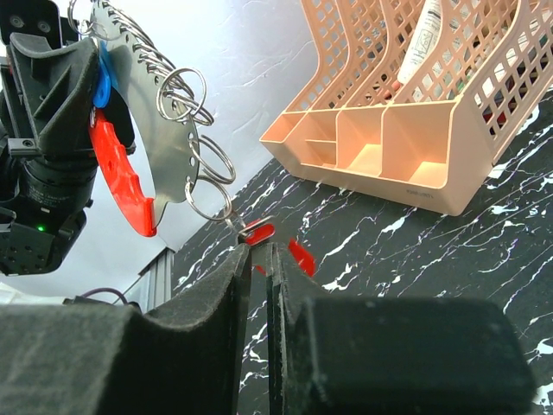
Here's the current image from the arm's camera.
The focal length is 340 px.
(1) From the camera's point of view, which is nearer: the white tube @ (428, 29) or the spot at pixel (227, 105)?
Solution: The white tube @ (428, 29).
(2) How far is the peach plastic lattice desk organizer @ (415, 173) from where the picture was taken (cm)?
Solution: Approx. 39.7 centimetres.
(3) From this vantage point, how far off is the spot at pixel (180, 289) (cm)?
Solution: Approx. 61.4 centimetres.
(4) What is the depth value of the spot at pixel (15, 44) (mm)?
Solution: Approx. 232 millimetres.
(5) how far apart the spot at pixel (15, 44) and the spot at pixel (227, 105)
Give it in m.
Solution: Approx. 0.454 metres.
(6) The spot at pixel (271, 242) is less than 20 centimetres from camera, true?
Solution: Yep.
